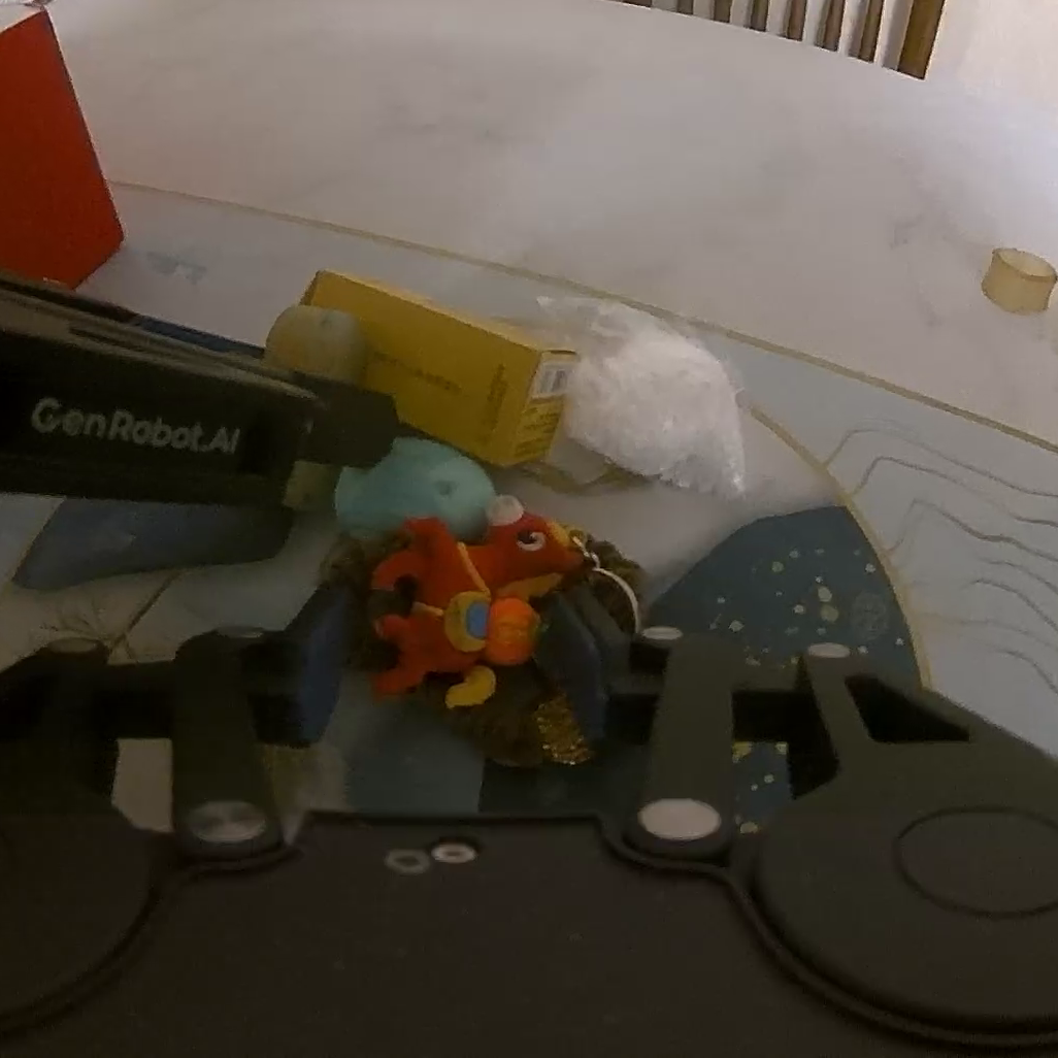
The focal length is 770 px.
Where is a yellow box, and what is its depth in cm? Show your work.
Pixel: (481, 385)
Endpoints: (410, 424), (448, 309)
Size in pixels = sqrt((448 - 410)**2 + (424 - 309)**2) = 121 px
Physical size ~ 2.9 cm
Depth = focal length * physical size / size in pixels = 770 * 2.9 / 121 = 18.5 cm
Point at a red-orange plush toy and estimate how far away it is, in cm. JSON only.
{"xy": [469, 618], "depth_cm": 14.1}
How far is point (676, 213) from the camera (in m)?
0.280
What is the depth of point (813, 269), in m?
0.255
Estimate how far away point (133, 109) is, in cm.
39.2
